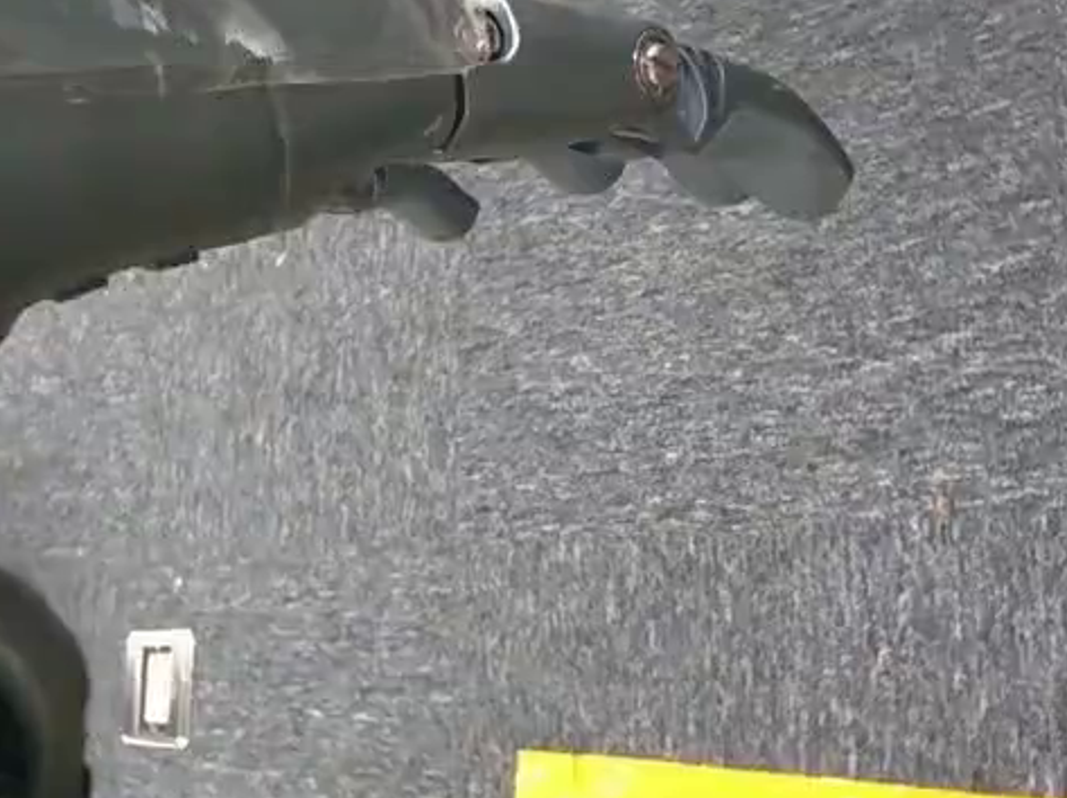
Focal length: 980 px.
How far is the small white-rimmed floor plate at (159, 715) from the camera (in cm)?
98.0
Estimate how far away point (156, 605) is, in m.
1.016
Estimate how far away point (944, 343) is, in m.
0.606
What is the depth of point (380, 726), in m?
0.820
